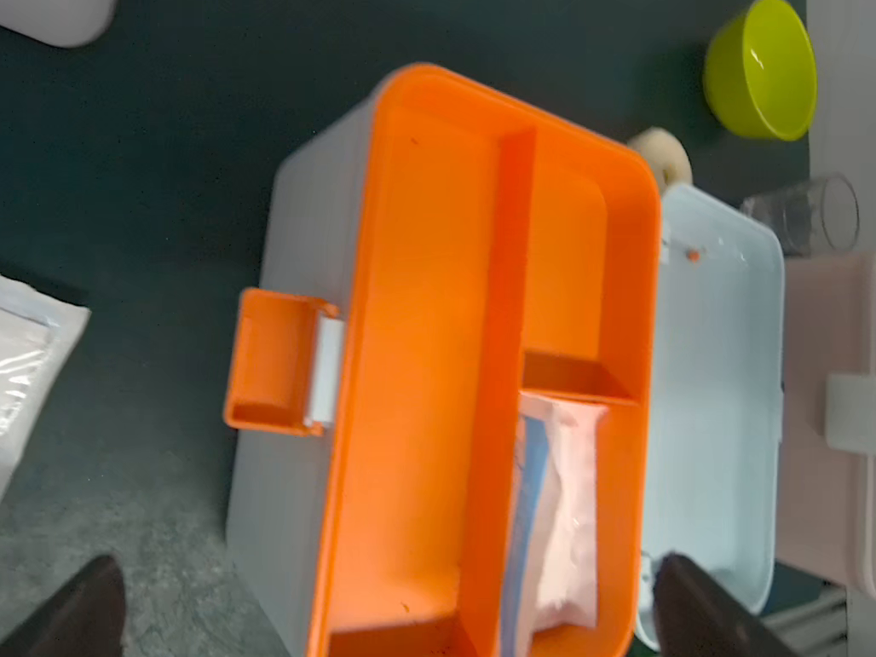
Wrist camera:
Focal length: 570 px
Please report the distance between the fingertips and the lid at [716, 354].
12.8 inches.
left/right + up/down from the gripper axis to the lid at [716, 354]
Right by 7.9 inches; down by 4.3 inches.
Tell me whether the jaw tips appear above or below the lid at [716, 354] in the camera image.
Below.
